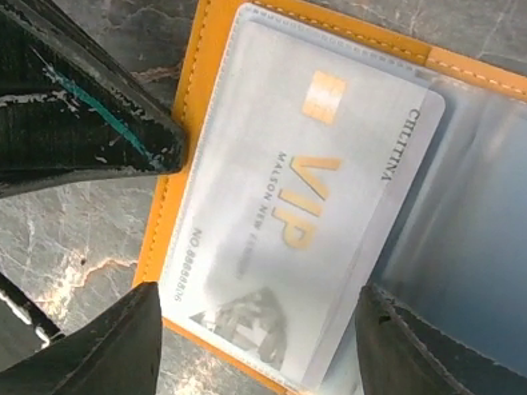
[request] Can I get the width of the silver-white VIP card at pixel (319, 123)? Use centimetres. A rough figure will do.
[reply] 6 cm
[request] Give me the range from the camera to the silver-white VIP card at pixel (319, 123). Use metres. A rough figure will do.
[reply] 0.14 m
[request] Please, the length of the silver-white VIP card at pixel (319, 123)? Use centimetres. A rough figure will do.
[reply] 9 cm
